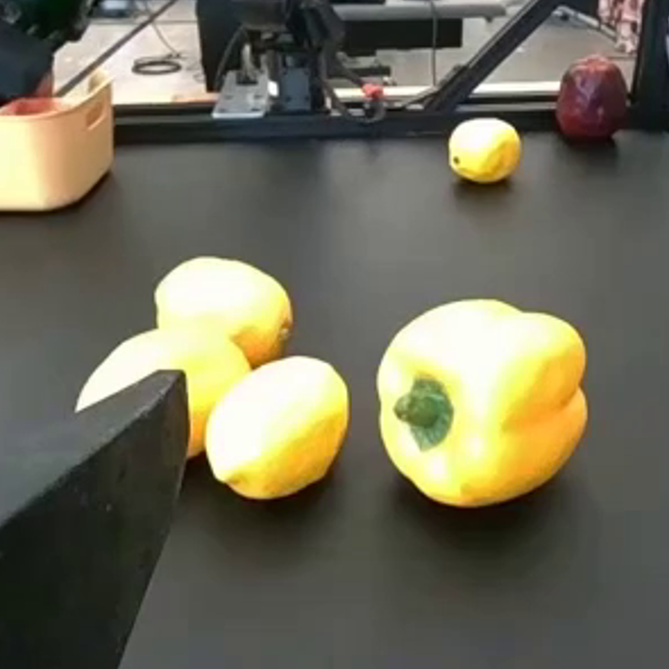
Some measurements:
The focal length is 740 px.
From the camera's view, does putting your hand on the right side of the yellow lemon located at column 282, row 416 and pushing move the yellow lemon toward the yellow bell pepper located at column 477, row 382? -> no
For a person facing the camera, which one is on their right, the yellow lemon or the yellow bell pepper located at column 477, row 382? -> the yellow lemon
